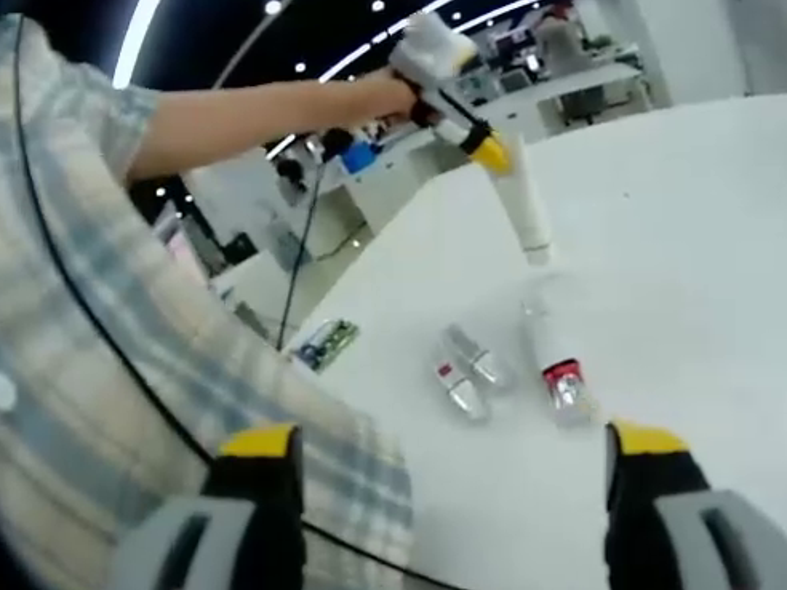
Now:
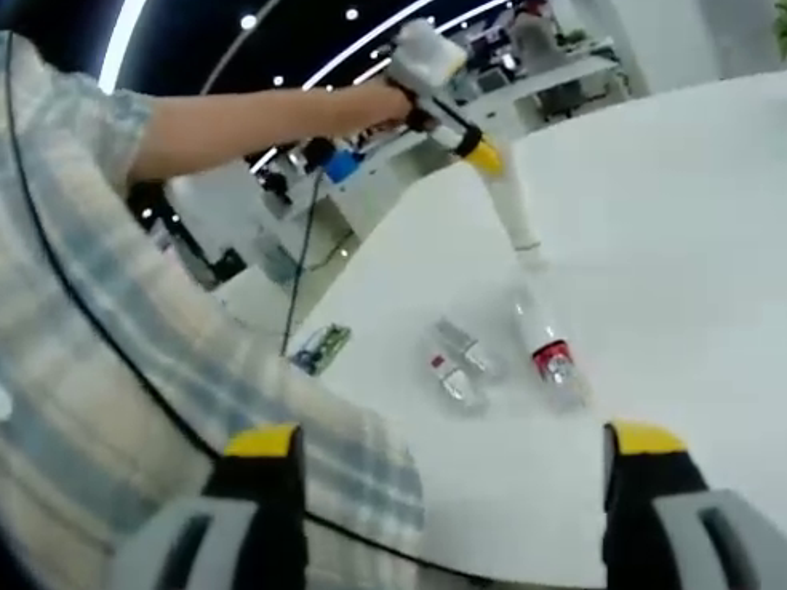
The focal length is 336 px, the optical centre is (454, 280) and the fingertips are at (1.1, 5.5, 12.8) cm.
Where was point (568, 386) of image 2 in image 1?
[577, 406]
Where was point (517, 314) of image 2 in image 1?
[527, 323]
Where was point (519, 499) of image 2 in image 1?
[520, 516]
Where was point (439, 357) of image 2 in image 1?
[447, 365]
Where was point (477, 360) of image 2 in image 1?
[486, 371]
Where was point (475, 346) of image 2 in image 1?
[485, 356]
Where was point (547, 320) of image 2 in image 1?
[558, 331]
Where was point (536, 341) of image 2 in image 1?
[546, 355]
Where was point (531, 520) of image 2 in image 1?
[531, 537]
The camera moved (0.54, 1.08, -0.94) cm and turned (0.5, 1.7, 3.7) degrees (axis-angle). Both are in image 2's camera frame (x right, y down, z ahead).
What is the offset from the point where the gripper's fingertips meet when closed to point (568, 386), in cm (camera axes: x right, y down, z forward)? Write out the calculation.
In image 1: (577, 406)
Lens distortion: too large to triangulate
Estimated depth: about 27.7 cm
Right of the camera: about 10.1 cm
Down from the camera: about 9.4 cm
From the fingertips = (right, down, depth) - fingertips = (10.1, 9.4, 27.7) - (1.1, 5.5, 12.8) = (9.0, 3.9, 14.9) cm
Between the fingers? no
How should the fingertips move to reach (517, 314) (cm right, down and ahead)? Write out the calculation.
In image 1: (527, 323)
Lens distortion: small
With the camera's turn undone = (527, 323) rotated by (-0.5, -1.7, -3.7) degrees = (519, 321)
Shift in y = 321 - 314 = 7 px, too small to triangulate
Estimated depth: about 35.6 cm
Right of the camera = (x - centre x) * depth / focal length = (517 - 454) * 35.6 / 336 = 6.7 cm
Down from the camera = (y - centre y) * depth / focal length = (314 - 280) * 35.6 / 336 = 3.6 cm
From the fingertips = (right, down, depth) - fingertips = (6.7, 3.6, 35.6) - (1.1, 5.5, 12.8) = (5.6, -1.9, 22.8) cm
Between the fingers? no
